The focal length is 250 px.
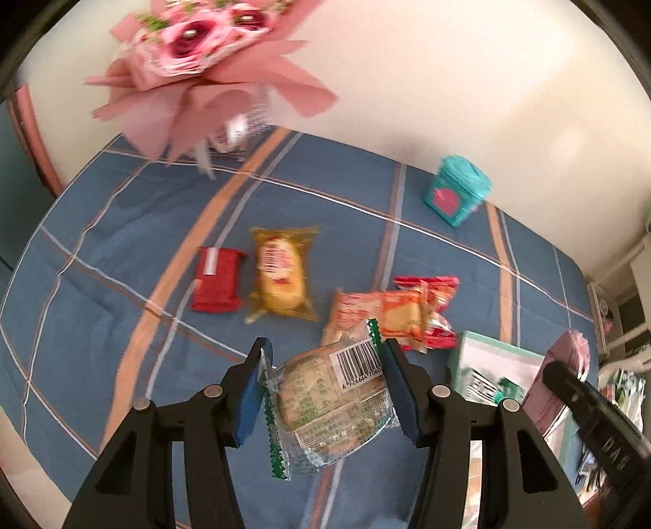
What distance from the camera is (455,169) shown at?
0.293 meters

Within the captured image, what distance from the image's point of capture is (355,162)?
1.240 feet

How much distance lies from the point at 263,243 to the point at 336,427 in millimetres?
188

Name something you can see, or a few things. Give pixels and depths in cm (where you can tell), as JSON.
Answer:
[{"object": "pink flower bouquet", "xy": [204, 57]}, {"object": "orange-and-red wafer packet", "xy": [390, 313], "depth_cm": 21.4}, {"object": "clear-wrapped biscuit pack", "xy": [329, 407]}, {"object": "tray", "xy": [488, 350], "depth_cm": 25.7}, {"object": "yellow cake packet", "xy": [281, 277], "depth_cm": 22.4}, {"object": "red packet", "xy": [218, 281], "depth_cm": 22.7}]

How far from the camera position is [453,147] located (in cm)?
35.3

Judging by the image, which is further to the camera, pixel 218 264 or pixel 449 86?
pixel 449 86

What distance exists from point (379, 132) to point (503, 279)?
1.045ft

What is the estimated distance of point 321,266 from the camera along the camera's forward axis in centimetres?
27.6

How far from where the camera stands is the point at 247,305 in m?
0.244

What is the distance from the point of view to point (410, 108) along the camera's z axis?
0.321 m

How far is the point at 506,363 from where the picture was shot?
257 mm

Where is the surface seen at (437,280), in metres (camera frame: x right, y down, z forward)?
(0.118, 0.001, 0.243)

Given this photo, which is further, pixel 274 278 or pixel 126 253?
pixel 126 253

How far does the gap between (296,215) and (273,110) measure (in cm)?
24.4

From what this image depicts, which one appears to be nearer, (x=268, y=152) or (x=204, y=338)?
(x=204, y=338)

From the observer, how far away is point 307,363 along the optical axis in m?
0.100

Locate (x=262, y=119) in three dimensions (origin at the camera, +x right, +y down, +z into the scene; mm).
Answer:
(-72, -186, 242)

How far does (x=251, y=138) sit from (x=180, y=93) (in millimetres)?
193
